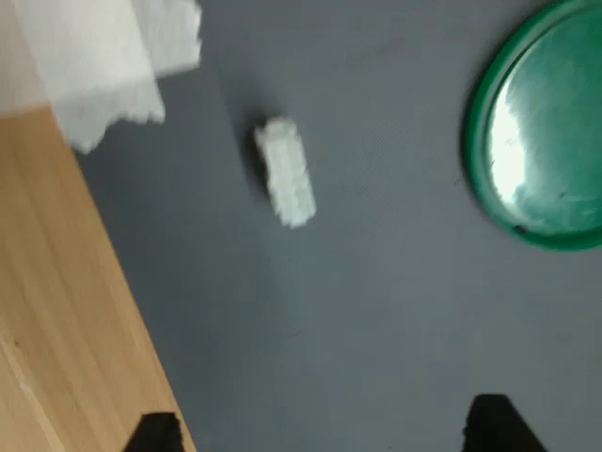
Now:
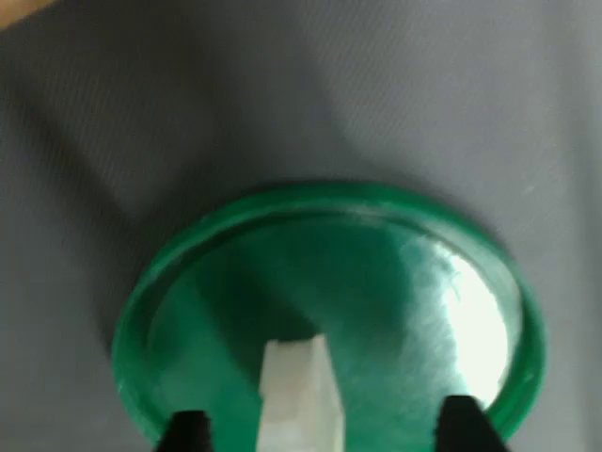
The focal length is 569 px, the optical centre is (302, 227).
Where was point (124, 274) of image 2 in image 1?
[498, 43]
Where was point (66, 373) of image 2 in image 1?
[424, 123]
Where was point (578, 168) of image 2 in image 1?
out of view
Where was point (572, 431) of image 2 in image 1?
out of view
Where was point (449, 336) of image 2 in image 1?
out of view
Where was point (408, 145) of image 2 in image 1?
out of view
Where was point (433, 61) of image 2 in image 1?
out of view
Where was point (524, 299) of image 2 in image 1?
out of view
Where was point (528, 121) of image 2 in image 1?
out of view
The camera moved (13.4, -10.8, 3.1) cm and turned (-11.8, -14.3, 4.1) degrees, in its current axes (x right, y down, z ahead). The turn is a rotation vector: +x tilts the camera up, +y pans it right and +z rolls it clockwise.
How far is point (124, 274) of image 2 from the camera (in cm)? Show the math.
Same point in image 1: (498, 43)
Lens distortion: small
With the camera's turn undone = (498, 43) rotated by (11.8, 14.3, -4.1) degrees = (687, -159)
Disparity in x = 687 - 124 = 563 px
Pixels from centre = 687 - 302 = 385 px
Depth = (focal length · move right - pixels from centre · move ahead) / disparity = (569 · 13.4 - 385 · 3.1) / 563 = (7624.6 - 1193.5) / 563 = 6431.1 / 563 = 11.4 cm
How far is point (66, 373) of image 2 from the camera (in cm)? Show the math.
Same point in image 1: (424, 123)
Lens distortion: small
With the camera's turn undone = (424, 123) rotated by (11.8, 14.3, -4.1) degrees = (585, -37)
Disparity in x = 585 - 66 = 519 px
Pixels from centre = 585 - 302 = 283 px
Depth = (focal length · move right - pixels from centre · move ahead) / disparity = (569 · 13.4 - 283 · 3.1) / 519 = (7624.6 - 877.3) / 519 = 6747.3 / 519 = 13.0 cm
